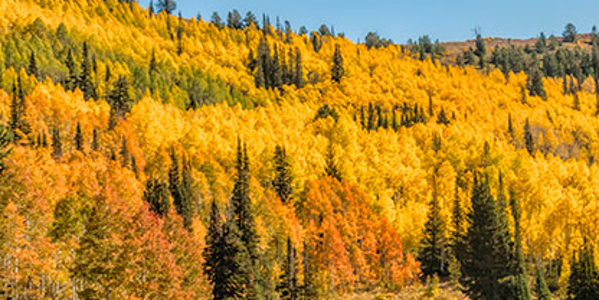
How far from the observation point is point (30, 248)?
4332cm

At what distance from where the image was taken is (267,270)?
58.3 metres

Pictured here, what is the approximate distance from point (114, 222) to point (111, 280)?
2.86m

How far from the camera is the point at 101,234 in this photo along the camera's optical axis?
126 ft

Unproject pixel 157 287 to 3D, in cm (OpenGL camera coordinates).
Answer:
(-709, -706, -3884)

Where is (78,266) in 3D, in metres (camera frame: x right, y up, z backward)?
(-10.94, -5.88, -38.89)

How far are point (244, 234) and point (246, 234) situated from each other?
0.24 meters

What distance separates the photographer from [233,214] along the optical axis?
6048 centimetres

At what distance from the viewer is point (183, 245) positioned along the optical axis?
47.1 metres

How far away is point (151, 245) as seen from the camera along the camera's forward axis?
39.2 m

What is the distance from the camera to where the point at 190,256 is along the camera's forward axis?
4696cm

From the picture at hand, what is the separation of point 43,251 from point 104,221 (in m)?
7.06

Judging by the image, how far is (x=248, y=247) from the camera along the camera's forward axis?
2251 inches

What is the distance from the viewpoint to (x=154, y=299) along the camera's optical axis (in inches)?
1529

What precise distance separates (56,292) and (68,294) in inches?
27.1

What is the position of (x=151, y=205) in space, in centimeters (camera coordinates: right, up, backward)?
(-1367, -531, -7226)

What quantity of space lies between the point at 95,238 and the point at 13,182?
28.9ft

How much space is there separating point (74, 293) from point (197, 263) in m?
8.71
